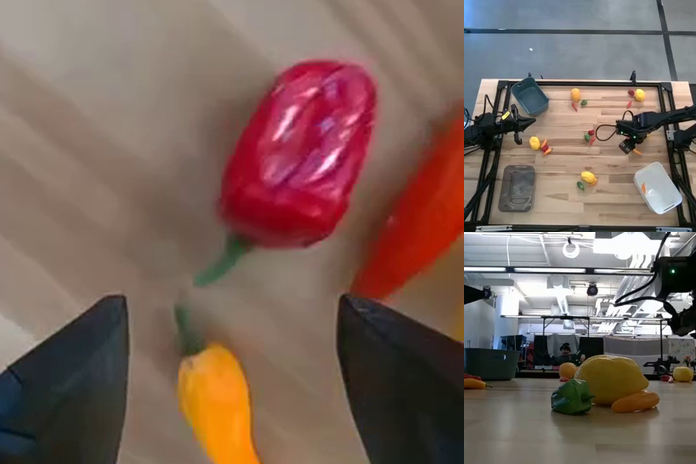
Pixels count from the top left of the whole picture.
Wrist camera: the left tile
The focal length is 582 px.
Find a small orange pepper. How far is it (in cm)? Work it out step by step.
Location: (222, 416)
Edge pixels: (188, 420), (248, 397)
Size in pixels = √((248 − 188)² + (420 − 397)²) = 64 px
Real size ≈ 1.6 cm
Distance = focal length × real size / size in pixels = 582 × 1.6 / 64 = 14.6 cm
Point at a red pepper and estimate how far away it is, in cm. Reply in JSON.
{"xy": [300, 152], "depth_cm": 10.6}
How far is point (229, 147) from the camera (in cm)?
12.6
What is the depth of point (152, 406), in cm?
15.4
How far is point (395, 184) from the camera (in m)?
0.127
